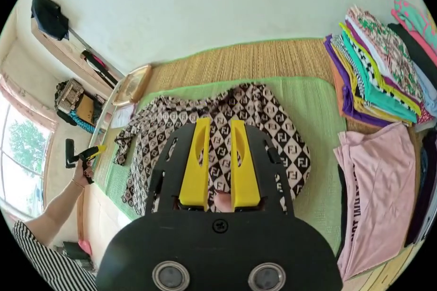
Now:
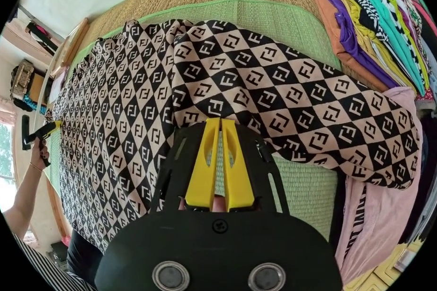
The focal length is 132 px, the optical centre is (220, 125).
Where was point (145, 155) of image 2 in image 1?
hidden
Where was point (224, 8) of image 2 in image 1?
[276, 87]
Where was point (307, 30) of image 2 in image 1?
[324, 99]
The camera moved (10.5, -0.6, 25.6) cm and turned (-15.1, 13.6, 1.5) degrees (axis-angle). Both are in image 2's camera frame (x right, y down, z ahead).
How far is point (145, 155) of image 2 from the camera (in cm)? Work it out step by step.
Match in image 1: hidden, so can't triangulate
Estimated depth: about 22.8 cm
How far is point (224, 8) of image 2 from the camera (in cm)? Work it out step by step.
Match in image 1: (276, 87)
Lens distortion: too large to triangulate
Estimated depth: about 27.5 cm
